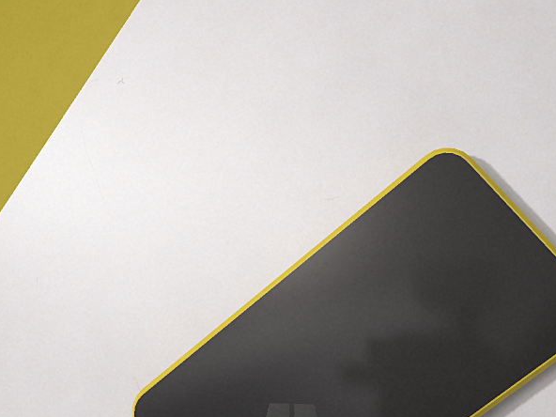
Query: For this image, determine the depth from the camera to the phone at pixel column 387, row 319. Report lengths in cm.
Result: About 17.4 cm
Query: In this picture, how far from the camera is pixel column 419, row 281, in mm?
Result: About 172 mm
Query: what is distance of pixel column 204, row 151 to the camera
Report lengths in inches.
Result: About 8.3 in
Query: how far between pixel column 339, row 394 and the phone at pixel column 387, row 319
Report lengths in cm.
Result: About 2.9 cm
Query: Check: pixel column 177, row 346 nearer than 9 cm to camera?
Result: No
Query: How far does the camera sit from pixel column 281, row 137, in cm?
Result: About 20.1 cm
